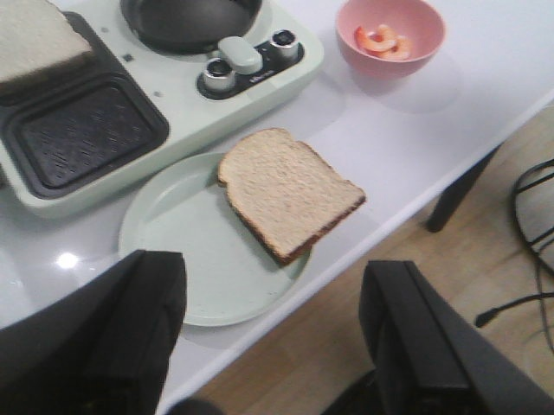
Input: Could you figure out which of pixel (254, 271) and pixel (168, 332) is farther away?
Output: pixel (254, 271)
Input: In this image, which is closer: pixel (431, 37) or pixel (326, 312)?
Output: pixel (431, 37)
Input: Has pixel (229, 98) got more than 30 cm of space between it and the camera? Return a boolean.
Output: true
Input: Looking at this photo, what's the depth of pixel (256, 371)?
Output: 108.0 cm
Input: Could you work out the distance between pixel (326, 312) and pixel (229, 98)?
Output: 86.4 cm
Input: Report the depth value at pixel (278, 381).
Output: 107.0 cm
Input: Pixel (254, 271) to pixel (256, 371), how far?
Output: 77.8 cm
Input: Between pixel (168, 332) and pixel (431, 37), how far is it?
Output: 53.9 cm
